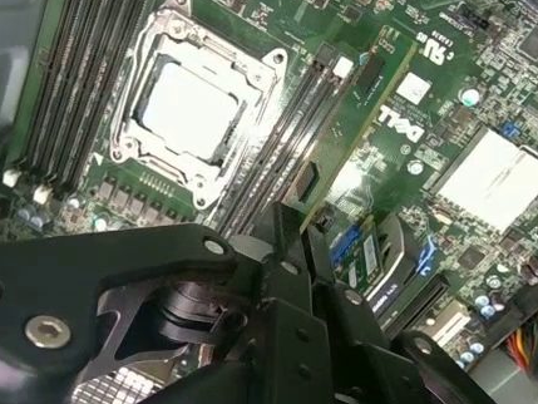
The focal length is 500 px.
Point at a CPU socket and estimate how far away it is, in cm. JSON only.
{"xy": [198, 99], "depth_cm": 26.2}
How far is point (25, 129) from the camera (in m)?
0.292
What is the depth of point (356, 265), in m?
0.260
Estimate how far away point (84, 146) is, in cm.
29.0
